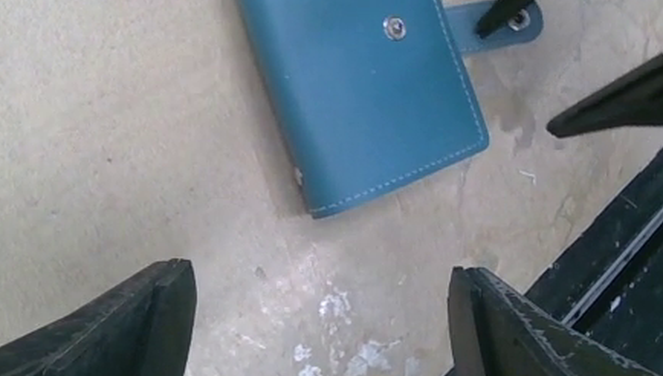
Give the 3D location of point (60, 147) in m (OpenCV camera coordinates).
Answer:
(-0.079, -0.012, 0.195)

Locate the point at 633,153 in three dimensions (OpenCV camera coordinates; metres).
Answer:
(0.157, -0.018, 0.337)

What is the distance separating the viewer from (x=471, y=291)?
127mm

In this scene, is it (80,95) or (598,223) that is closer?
(80,95)

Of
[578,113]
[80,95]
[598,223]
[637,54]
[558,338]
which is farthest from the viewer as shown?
[637,54]

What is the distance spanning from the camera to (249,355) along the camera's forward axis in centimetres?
21.9

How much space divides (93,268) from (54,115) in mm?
46

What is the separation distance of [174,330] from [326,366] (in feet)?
0.351

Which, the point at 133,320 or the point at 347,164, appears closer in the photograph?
the point at 133,320

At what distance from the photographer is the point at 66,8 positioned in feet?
0.651

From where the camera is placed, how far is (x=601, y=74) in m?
0.328

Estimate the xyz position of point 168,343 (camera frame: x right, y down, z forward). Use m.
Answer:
(-0.032, 0.030, 0.131)

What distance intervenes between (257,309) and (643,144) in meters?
0.235

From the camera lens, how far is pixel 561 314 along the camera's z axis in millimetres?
299

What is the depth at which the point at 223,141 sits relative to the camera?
0.221 m

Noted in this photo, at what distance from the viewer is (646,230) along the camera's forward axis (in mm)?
337

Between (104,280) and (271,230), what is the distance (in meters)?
0.057

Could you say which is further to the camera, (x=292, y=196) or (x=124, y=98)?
(x=292, y=196)

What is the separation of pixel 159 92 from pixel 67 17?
0.113 ft

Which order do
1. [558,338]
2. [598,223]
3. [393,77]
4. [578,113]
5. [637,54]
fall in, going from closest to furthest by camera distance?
[558,338], [393,77], [578,113], [598,223], [637,54]

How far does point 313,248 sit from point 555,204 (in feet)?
0.426

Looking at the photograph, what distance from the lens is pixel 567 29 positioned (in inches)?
12.52

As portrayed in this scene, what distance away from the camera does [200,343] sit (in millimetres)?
211
